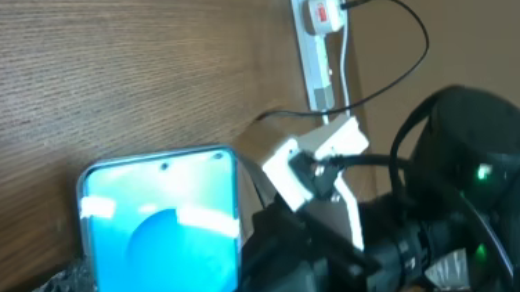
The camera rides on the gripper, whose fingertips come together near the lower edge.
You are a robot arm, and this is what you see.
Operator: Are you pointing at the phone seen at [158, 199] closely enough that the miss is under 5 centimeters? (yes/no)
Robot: no
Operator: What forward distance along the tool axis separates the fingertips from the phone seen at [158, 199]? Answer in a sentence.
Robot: The remaining forward travel before the fingers are even with the phone seen at [158, 199] is 9.2 centimeters.
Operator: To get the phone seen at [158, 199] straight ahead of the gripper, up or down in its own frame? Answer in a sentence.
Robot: In the end effector's frame, the vertical direction toward the phone seen at [158, 199] is down.
